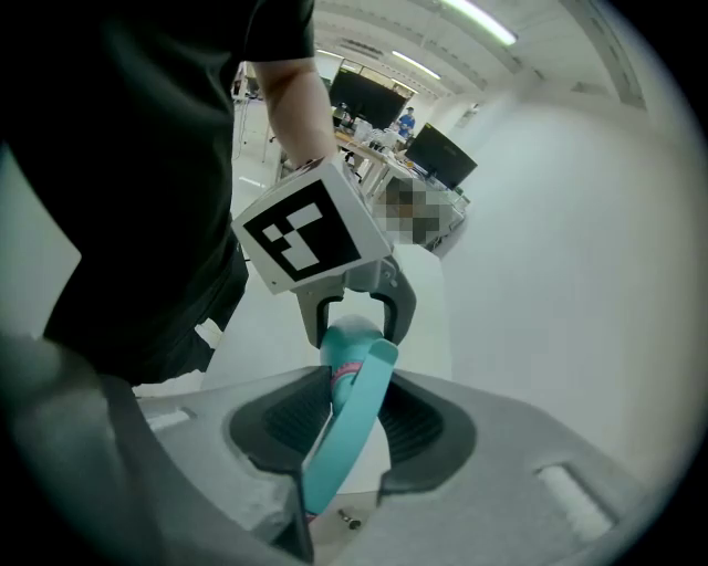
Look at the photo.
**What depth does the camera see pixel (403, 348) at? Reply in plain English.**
Around 41.5 cm.

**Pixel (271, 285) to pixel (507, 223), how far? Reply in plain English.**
That's roughly 163.8 cm.

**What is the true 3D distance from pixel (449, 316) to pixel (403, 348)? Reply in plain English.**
Just about 114.0 cm.

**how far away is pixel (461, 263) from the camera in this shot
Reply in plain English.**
Somewhere near 139.6 cm.

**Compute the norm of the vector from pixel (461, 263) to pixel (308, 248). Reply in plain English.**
That's roughly 165.6 cm.

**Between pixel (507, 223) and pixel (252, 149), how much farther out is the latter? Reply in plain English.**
Approximately 68.3 cm.

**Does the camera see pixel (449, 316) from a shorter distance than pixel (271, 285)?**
Nope

